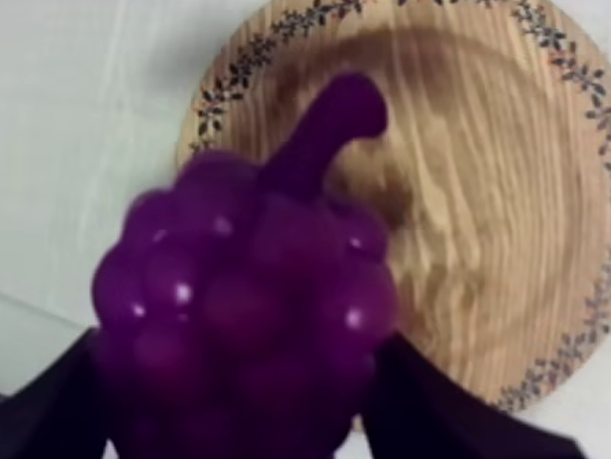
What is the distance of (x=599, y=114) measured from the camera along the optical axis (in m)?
0.291

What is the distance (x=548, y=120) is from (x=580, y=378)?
0.173 metres

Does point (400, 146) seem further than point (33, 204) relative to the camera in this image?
No

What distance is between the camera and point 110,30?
34.9 cm

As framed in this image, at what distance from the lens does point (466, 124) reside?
31.5 cm

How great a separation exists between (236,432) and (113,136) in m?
0.311

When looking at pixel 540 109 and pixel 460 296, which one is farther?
pixel 460 296

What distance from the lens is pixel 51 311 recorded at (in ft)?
1.274

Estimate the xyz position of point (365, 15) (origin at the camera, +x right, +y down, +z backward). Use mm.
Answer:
(39, -133, -314)

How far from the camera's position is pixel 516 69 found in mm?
301

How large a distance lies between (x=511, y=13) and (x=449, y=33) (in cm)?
4.3

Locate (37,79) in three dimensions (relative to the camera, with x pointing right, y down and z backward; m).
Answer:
(-0.206, -0.118, -0.365)

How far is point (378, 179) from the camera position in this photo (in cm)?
33.0

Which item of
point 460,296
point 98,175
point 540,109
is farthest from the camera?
point 98,175

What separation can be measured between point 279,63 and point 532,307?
223mm

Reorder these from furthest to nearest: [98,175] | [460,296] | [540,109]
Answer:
[98,175] → [460,296] → [540,109]

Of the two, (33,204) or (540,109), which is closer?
(540,109)

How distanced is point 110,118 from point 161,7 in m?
0.088

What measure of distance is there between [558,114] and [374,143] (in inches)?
4.69

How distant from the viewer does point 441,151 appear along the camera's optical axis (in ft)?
1.050

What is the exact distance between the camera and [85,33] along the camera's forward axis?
353mm

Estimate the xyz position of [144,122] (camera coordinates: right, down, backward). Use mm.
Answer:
(-111, -74, -354)

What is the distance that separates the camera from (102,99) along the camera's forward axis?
0.357 m
